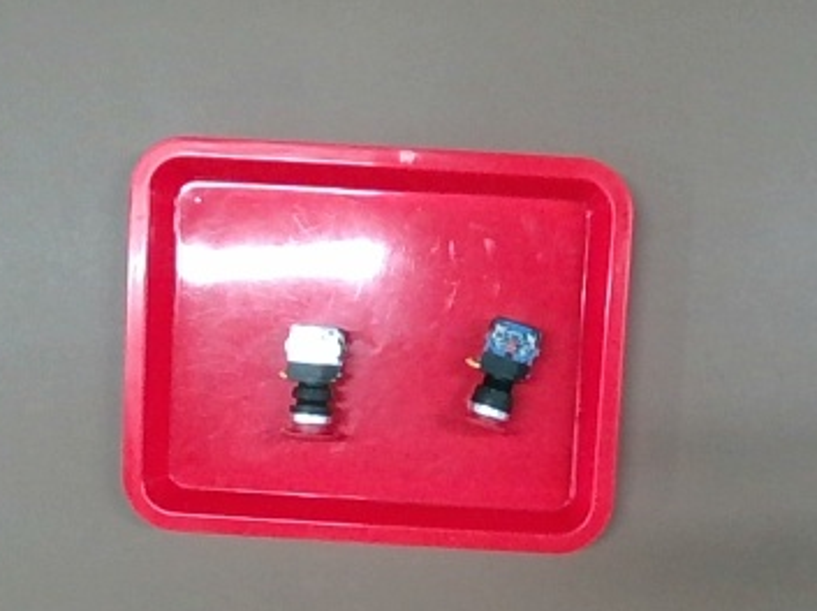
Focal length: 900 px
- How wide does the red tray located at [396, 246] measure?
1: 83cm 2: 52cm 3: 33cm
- 3: 33cm
